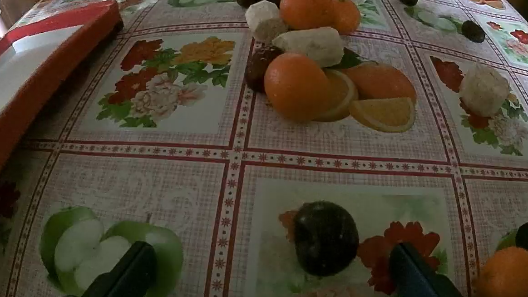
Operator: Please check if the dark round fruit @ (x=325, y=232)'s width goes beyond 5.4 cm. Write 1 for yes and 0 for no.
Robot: 0
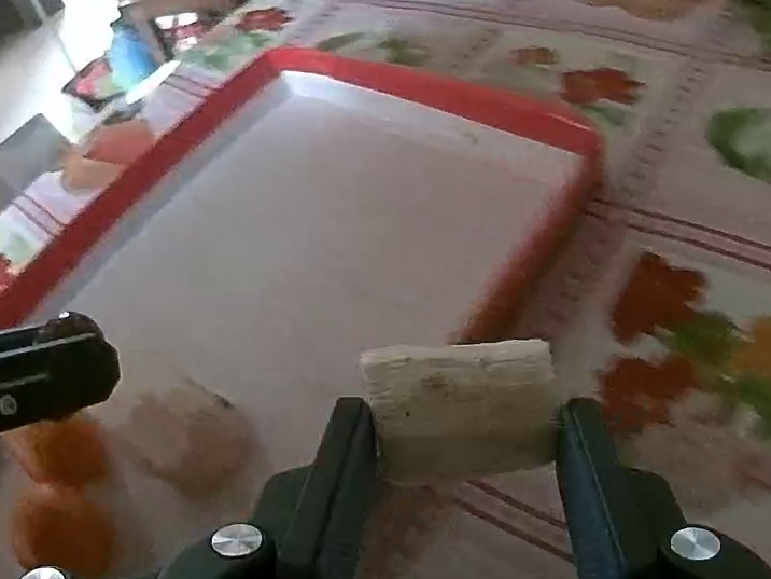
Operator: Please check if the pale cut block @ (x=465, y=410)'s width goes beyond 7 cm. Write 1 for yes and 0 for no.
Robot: 0
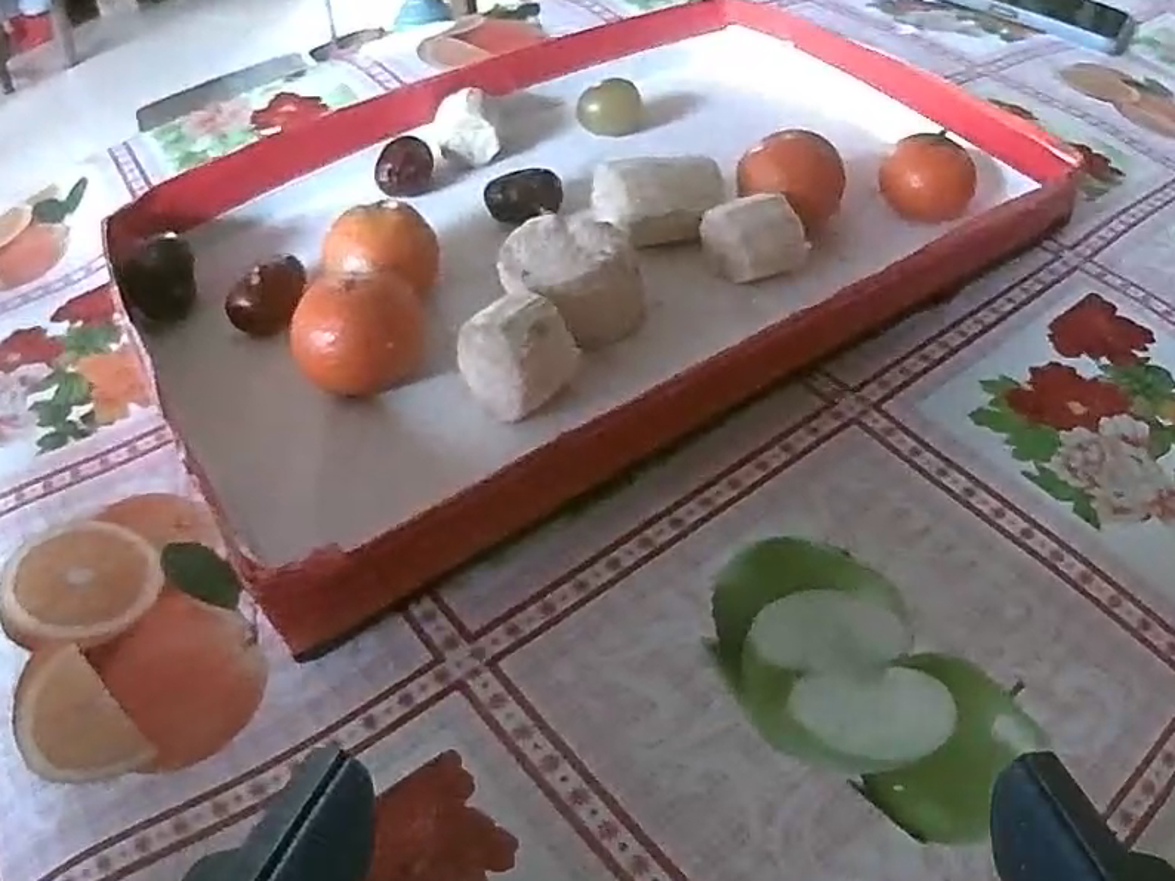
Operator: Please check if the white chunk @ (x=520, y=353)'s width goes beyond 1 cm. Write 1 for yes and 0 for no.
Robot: 1
